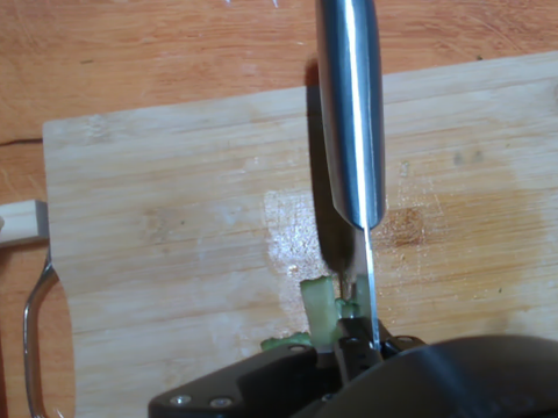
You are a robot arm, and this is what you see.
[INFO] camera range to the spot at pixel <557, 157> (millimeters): 269
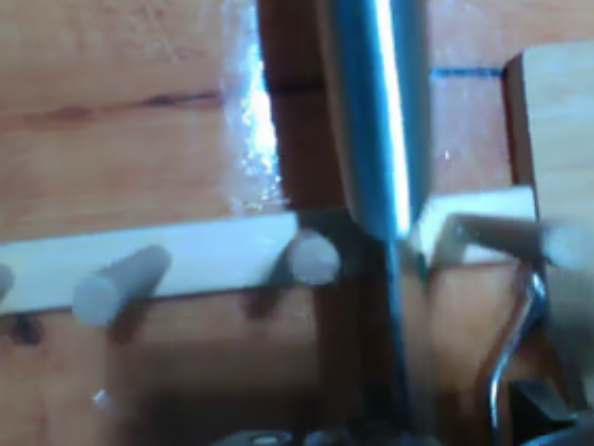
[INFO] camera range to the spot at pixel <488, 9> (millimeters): 282
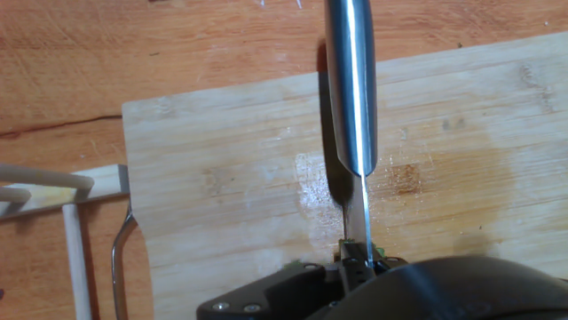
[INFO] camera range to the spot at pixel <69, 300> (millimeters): 272
